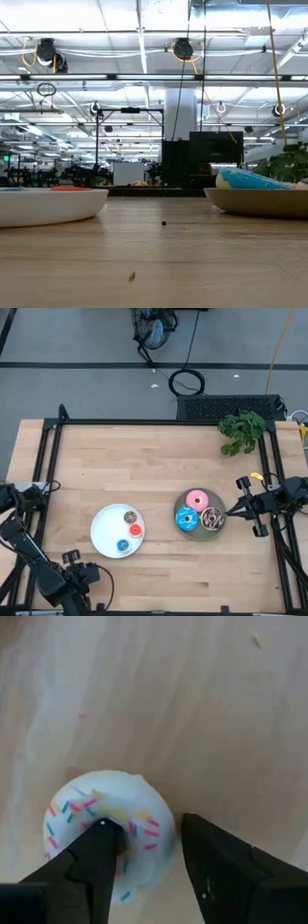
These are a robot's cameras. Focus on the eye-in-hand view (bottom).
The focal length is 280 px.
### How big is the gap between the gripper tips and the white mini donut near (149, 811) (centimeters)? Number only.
1.2

